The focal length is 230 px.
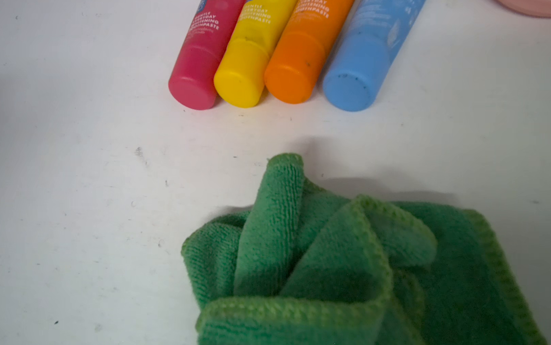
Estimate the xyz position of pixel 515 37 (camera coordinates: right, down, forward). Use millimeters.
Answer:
(111, -59, 118)

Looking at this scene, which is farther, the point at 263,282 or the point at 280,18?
the point at 280,18

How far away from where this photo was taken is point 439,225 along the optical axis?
0.09m

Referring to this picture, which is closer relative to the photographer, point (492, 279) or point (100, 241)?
point (492, 279)

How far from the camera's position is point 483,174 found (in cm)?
10.4

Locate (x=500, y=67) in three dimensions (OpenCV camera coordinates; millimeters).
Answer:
(102, -45, 115)

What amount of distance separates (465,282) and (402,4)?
11.4 cm

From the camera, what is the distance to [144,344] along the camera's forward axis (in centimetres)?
10.2

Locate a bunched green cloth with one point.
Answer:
(335, 271)

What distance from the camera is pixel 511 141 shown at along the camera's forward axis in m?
0.11

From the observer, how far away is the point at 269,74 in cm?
11.1

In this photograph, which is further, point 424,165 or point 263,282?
point 424,165

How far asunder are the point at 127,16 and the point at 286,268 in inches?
7.05

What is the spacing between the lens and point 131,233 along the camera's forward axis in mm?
113

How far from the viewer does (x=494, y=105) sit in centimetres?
11.0

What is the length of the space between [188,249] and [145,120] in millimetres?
80

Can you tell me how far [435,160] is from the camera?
0.350ft

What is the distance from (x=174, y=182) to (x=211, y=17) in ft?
0.28
